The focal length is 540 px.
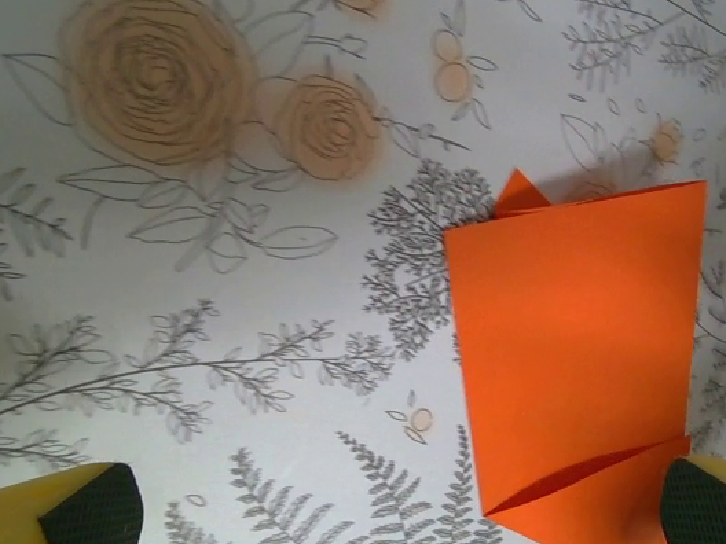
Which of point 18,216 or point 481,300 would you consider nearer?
point 18,216

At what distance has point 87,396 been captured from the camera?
12.2 cm

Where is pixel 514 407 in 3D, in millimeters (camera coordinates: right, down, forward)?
(52, 46, 179)

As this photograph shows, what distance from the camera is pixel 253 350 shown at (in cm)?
13.8

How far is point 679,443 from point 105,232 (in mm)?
236

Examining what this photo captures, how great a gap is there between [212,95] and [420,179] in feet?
0.199

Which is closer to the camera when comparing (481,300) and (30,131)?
(30,131)

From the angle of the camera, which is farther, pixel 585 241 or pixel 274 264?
pixel 585 241

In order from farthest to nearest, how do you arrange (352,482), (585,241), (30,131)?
(585,241), (352,482), (30,131)

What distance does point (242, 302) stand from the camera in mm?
136

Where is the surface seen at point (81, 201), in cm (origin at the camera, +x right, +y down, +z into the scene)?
(-6.0, -1.5, 11.8)

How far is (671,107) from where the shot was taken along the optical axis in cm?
20.6

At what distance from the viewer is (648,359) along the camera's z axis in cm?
20.3

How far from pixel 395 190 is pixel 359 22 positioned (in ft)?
0.147

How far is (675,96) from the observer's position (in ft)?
0.675

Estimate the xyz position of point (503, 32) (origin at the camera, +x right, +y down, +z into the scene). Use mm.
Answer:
(44, -74, 165)

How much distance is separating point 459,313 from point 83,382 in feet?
0.341

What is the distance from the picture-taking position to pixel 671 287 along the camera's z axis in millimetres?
201

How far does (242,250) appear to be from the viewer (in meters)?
0.135

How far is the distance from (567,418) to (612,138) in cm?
10.4

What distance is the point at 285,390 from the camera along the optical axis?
0.469 feet

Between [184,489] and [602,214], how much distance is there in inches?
6.09

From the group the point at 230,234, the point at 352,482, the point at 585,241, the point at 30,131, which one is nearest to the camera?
the point at 30,131
